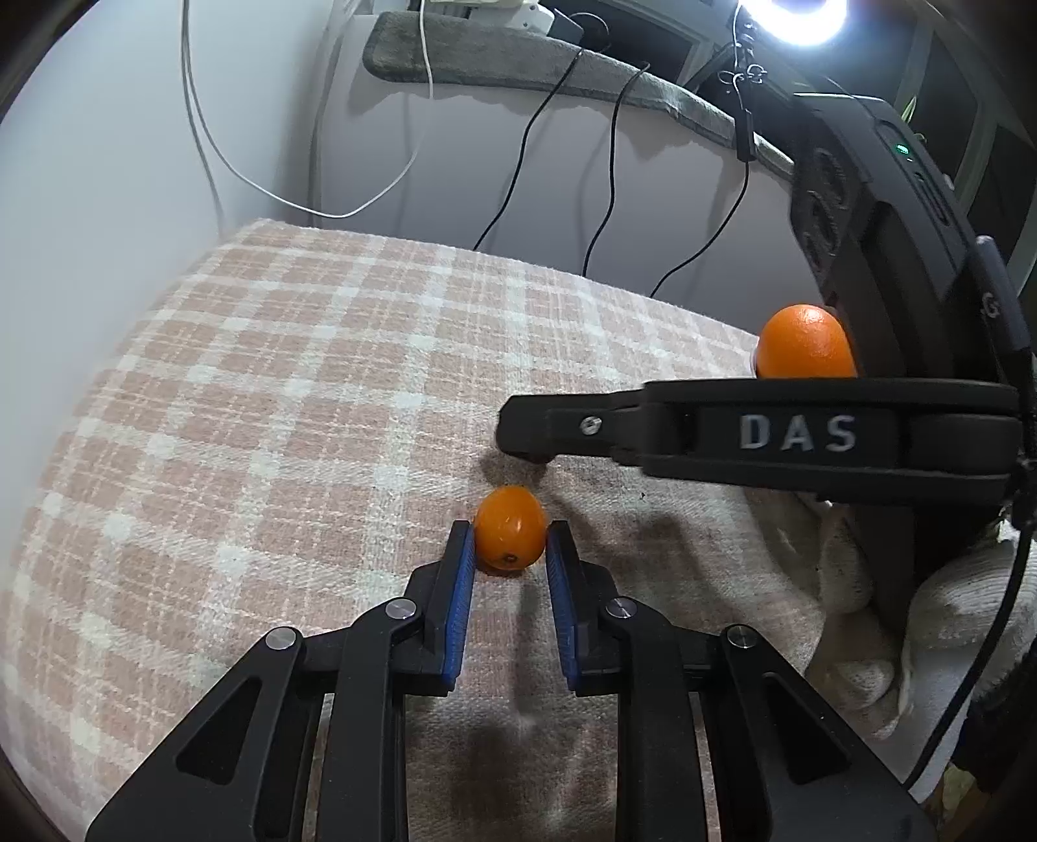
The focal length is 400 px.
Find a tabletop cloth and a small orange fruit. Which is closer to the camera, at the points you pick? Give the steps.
Tabletop cloth: pixel (260, 402), depth ≈ 13.9 cm
Small orange fruit: pixel (511, 528), depth ≈ 11.6 cm
Comparison: 11.6 < 13.9
Closer to the camera: small orange fruit
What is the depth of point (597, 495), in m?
0.157
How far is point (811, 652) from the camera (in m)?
0.125
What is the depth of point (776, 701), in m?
0.049
